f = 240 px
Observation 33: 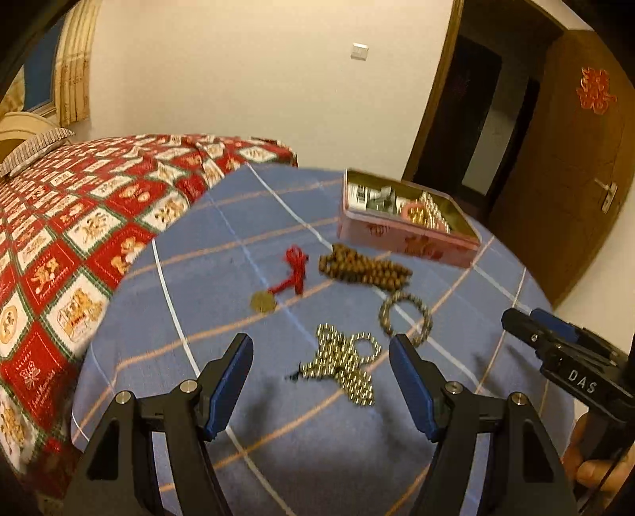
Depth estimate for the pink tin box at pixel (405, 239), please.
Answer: Approximately 28.2 cm.
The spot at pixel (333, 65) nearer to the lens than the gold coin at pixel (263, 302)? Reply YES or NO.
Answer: NO.
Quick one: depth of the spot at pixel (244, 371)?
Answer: Approximately 10.0 cm.
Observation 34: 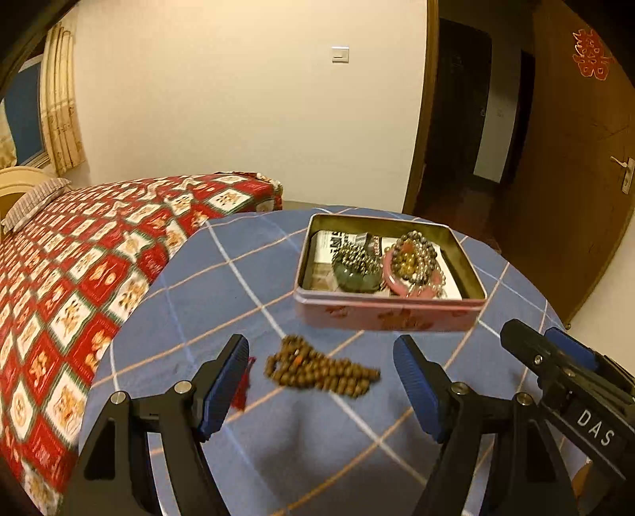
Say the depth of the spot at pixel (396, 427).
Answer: Approximately 16.2 cm.
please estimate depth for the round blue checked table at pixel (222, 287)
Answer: Approximately 27.2 cm.
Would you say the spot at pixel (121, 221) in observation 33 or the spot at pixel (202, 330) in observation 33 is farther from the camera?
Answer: The spot at pixel (121, 221) in observation 33.
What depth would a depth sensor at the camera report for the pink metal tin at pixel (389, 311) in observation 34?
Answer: Approximately 21.7 cm.
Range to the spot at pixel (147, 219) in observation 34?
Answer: Approximately 38.7 cm.
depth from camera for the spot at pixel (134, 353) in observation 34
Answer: Approximately 18.9 cm.
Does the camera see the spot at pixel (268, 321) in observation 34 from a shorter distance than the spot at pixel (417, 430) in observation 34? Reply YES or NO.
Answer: NO.
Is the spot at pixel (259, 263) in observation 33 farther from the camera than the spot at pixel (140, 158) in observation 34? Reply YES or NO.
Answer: NO.
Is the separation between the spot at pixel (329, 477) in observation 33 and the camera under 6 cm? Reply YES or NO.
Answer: NO.
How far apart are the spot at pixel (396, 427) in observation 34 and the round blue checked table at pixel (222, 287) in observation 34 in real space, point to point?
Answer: Approximately 23.5 cm.
